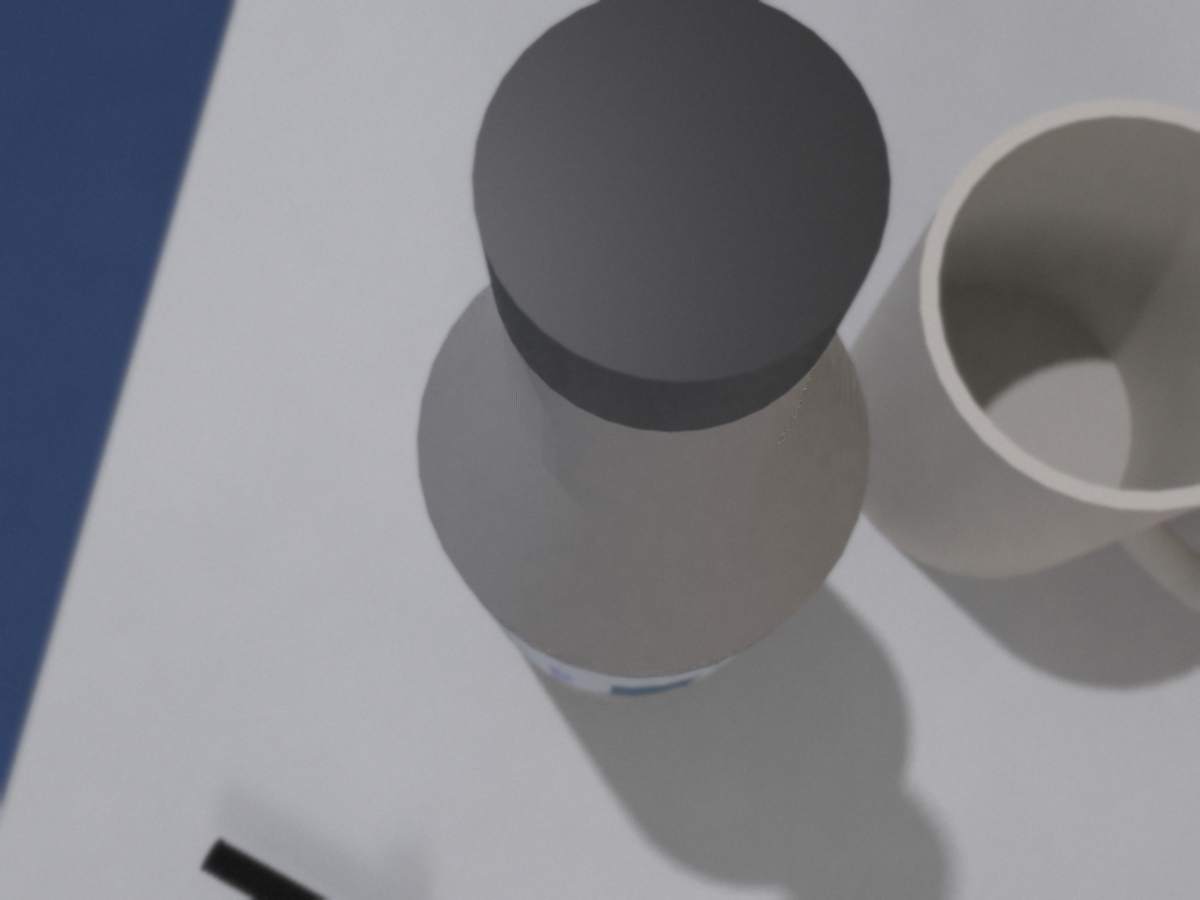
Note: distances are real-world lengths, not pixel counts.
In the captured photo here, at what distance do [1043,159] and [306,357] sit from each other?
0.549 ft

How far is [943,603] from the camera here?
1.091ft

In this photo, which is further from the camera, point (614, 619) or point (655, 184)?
point (614, 619)

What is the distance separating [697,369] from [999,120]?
274mm

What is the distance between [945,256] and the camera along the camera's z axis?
0.310 m

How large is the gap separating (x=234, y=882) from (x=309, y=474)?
89 mm

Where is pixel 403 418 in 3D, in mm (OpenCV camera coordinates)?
(-44, -7, 341)

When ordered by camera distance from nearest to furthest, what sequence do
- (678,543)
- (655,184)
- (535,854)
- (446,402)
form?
(655,184) → (678,543) → (446,402) → (535,854)

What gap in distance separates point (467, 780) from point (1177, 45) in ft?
0.783

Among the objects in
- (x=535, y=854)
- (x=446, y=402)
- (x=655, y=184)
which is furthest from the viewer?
(x=535, y=854)

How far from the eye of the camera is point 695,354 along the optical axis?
105mm

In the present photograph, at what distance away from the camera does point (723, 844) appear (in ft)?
1.058

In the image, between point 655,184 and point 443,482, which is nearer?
point 655,184

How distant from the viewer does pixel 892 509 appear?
1.027 ft

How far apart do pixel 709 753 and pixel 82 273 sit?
2.719 ft

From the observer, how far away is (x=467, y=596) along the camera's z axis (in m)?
0.333

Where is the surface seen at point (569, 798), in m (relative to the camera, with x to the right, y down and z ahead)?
(-0.007, 0.075, 0.324)

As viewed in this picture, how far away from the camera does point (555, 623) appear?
0.187m

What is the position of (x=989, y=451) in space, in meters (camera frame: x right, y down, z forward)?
(0.063, 0.000, 0.242)

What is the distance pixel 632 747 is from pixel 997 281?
5.22 inches

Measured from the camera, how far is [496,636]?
1.086 ft

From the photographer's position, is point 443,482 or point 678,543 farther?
point 443,482

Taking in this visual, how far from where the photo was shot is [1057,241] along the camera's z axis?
0.311 metres
